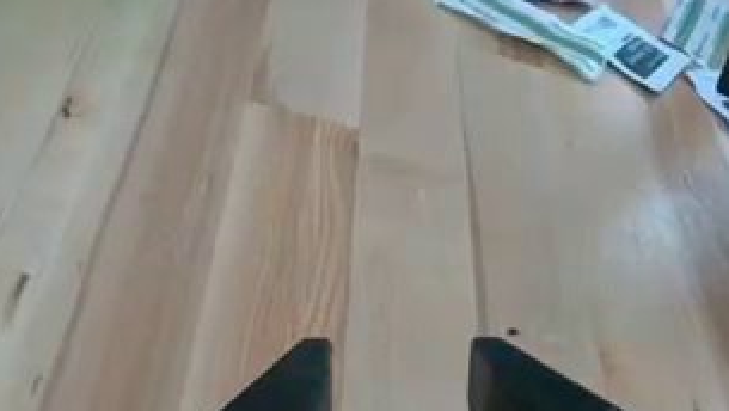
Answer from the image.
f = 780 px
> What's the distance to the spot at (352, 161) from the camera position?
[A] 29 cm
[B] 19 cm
[A]
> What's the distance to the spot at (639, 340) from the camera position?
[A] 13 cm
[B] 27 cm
[B]
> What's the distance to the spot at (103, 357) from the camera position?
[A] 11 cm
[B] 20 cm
[B]
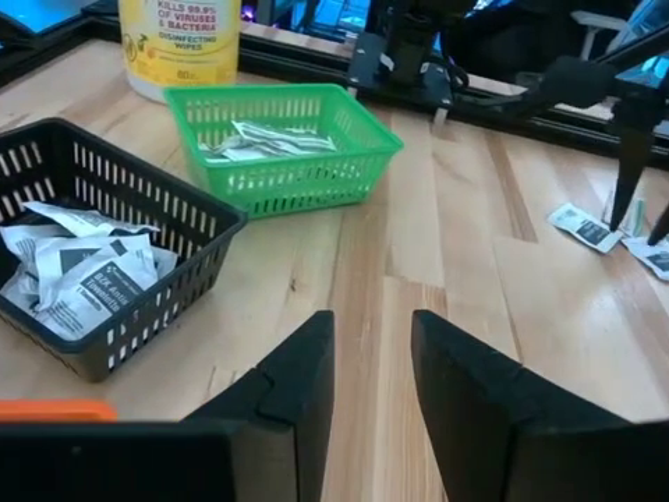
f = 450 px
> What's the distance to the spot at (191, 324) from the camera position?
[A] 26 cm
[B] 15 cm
[A]
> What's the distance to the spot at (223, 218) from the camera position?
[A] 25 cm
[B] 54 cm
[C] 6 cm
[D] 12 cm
[A]
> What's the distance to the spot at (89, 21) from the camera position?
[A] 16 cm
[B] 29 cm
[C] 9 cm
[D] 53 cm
[D]
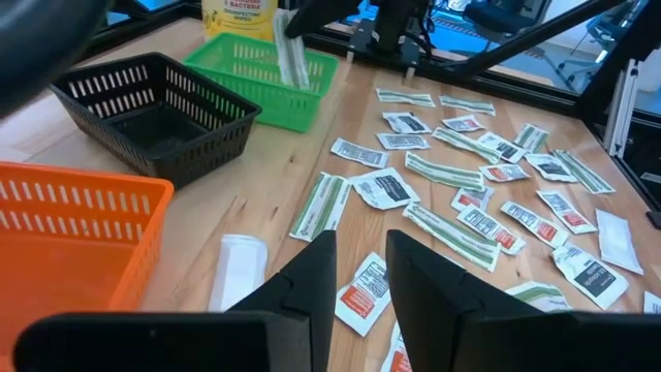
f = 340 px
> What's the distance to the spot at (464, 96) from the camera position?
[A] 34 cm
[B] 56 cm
[B]
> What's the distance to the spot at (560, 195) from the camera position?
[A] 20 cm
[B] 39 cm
[B]
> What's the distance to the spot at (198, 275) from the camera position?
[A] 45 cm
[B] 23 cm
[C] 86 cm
[B]
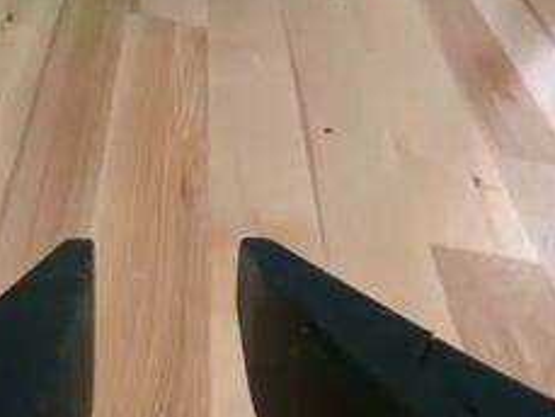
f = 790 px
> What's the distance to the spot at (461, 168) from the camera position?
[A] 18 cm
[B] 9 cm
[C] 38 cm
[C]
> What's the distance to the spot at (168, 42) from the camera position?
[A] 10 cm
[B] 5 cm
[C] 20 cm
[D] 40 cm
[D]
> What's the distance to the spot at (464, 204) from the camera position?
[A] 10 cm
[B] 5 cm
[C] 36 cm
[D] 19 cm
[C]
